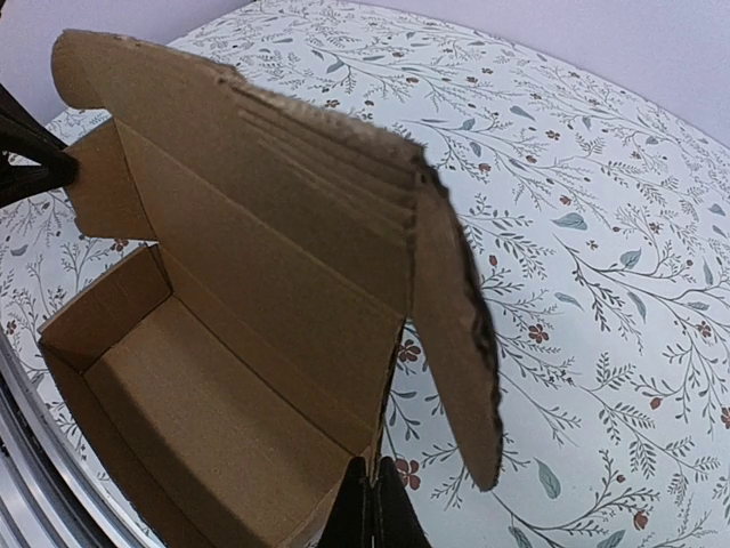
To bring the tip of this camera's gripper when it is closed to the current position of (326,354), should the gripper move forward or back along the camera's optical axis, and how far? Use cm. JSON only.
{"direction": "forward", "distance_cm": 3.6}

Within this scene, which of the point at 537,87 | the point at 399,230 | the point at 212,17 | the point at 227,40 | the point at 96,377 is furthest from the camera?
the point at 212,17

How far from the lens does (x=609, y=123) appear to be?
383mm

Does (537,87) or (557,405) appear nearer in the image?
(557,405)

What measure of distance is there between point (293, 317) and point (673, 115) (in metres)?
0.61

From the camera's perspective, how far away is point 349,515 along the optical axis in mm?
66

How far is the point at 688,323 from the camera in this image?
236 millimetres

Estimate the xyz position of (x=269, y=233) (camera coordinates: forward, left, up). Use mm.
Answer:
(101, 26, 10)

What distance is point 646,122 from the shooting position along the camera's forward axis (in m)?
0.40

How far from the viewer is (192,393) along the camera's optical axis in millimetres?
208

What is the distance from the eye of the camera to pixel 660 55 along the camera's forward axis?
37.9cm

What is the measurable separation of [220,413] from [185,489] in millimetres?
50

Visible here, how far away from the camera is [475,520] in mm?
174

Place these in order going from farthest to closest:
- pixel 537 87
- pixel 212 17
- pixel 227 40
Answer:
pixel 212 17 > pixel 227 40 > pixel 537 87

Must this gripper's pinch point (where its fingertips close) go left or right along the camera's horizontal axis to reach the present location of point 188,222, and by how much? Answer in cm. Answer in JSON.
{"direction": "left", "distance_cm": 7.0}

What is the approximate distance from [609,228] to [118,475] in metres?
0.39

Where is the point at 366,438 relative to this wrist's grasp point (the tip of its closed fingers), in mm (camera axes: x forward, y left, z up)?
(74, 1, -24)

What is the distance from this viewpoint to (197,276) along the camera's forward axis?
0.580ft

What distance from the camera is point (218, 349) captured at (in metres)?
0.22

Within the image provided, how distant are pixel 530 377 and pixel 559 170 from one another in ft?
0.68

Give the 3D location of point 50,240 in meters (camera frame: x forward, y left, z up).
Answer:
(0.284, 0.300, 0.030)

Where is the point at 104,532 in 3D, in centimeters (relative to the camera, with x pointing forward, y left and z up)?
(16.1, 15.9, -15.8)

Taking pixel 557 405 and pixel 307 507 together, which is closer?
pixel 307 507

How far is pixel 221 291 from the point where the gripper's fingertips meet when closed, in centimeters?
10.5

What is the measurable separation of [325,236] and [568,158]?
1.135 feet

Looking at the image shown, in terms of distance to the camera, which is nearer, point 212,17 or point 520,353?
point 520,353

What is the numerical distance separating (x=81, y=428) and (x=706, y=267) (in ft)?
1.60
